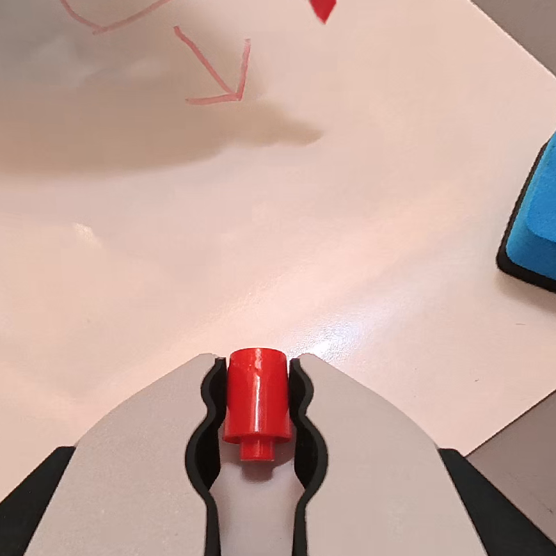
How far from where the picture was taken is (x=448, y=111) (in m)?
0.19

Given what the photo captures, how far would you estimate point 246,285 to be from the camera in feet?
0.53

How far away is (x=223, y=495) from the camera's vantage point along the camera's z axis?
0.13 m

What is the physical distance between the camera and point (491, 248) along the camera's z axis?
0.16 meters

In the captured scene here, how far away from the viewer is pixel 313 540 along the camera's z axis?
0.228 ft

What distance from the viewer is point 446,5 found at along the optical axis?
0.687 feet

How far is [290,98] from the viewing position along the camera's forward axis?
0.632ft

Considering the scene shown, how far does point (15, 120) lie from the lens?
192 millimetres

